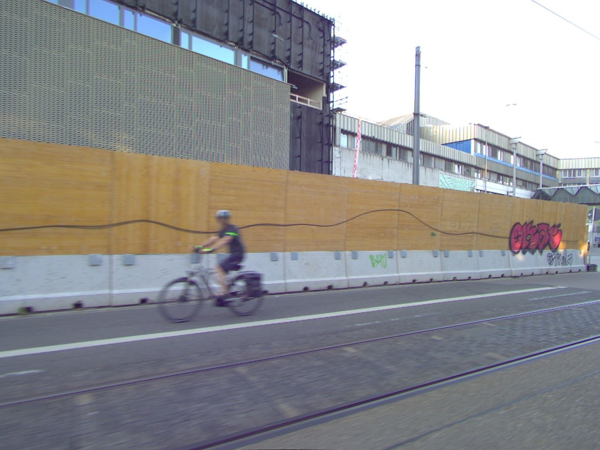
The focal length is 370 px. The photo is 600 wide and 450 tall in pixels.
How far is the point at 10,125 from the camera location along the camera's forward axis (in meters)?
18.0

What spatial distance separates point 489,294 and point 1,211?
34.3 ft

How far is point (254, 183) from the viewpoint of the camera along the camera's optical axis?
8.94 meters

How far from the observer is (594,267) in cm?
1834

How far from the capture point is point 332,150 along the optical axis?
33549mm

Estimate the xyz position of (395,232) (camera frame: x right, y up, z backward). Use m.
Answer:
(2.94, -0.22, -11.56)

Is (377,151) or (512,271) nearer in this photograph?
(512,271)

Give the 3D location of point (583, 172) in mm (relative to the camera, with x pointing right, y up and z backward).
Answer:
(55064, 9810, -73315)

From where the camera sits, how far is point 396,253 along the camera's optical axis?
37.9 feet

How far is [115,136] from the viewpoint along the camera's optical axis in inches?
832

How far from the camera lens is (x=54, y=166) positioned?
22.2ft

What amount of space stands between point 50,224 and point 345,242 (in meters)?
7.07

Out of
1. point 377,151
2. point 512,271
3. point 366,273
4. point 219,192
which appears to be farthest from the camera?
point 377,151

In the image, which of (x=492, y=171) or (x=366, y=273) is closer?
(x=366, y=273)

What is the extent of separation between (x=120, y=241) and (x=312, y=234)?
471 centimetres

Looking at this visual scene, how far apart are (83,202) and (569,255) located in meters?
19.6

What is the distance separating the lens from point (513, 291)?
9533 mm

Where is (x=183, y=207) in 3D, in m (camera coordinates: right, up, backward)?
(-2.56, 0.36, -8.07)

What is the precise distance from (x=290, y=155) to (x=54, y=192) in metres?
24.3

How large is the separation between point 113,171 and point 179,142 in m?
17.3

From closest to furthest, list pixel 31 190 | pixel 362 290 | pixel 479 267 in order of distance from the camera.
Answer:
pixel 31 190
pixel 362 290
pixel 479 267

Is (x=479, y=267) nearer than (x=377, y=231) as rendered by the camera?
No

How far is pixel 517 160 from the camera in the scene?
2478 inches
